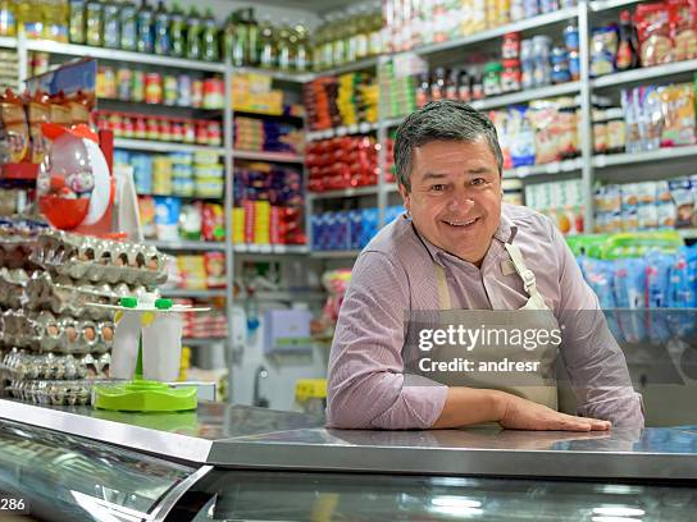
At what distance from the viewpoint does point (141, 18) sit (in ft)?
23.3

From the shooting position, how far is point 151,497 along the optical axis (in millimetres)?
1656

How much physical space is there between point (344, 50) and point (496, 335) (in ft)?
19.8

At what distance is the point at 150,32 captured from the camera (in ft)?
23.5

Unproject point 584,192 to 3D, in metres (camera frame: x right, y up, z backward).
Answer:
(1.24, 0.36, -5.65)

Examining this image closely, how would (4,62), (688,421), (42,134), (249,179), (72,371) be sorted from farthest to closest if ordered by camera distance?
(249,179) > (4,62) > (42,134) > (72,371) > (688,421)

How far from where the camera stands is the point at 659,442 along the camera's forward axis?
63.7 inches

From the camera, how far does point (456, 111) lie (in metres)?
2.08

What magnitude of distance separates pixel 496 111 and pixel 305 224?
7.50 feet

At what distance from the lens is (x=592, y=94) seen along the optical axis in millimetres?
5722

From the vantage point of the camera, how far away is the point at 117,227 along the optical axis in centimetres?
341

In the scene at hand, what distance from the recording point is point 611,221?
552 cm

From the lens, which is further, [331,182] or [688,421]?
[331,182]

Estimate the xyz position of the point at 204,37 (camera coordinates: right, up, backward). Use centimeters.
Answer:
(-100, 155, -743)

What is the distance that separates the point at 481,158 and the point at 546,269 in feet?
0.93

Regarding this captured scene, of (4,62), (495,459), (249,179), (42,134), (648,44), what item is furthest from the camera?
(249,179)

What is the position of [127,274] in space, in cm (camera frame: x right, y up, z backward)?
(-59, -4, -286)

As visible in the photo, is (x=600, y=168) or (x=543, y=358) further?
(x=600, y=168)

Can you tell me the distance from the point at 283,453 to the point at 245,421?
0.44 m

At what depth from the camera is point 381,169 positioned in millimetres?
7090

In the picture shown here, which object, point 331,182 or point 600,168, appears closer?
point 600,168

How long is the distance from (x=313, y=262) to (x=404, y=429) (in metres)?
6.38

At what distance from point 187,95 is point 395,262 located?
553 cm
